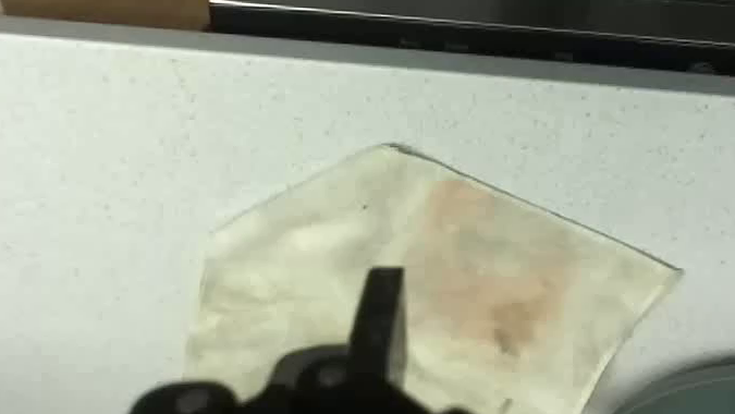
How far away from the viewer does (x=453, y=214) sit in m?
0.502

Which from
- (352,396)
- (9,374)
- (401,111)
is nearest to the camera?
(352,396)

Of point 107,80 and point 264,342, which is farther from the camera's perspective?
point 264,342

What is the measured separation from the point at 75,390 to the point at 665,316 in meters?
0.475

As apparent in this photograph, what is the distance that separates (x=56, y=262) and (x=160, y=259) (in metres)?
0.082

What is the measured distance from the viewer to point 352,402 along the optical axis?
111 millimetres

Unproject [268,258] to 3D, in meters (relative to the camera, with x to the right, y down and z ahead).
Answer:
(-0.067, 0.035, 0.562)

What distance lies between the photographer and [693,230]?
18.32 inches

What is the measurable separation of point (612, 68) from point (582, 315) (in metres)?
0.173

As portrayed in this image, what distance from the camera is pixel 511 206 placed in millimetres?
488

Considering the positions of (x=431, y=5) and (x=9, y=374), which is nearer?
(x=431, y=5)

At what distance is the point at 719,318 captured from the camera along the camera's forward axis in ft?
1.635

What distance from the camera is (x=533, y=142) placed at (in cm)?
45.8

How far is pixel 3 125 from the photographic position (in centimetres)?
54.6

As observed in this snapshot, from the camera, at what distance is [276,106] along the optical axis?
0.487 metres

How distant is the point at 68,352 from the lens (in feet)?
2.180

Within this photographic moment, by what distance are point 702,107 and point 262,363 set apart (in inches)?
14.71

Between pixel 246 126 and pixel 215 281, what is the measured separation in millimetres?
136

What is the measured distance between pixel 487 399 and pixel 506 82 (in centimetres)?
26.0

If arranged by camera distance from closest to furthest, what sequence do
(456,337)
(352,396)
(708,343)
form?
(352,396), (708,343), (456,337)

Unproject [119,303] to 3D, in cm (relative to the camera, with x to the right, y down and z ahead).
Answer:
(-18.1, 7.1, 61.9)

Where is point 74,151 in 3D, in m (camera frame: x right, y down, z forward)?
(-0.188, -0.036, 0.546)

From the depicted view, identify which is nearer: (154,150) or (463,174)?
(463,174)
